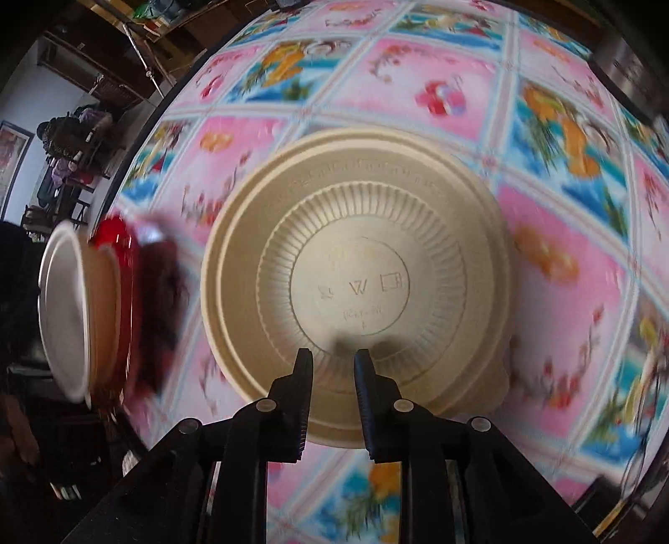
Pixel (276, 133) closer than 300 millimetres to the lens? Yes.
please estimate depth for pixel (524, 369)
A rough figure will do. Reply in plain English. The camera is separated from pixel (524, 369) by 113 millimetres.
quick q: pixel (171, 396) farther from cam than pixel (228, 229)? Yes.
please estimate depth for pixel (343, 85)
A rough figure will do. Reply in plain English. The distance between the lens and pixel (343, 85) is 173 millimetres.
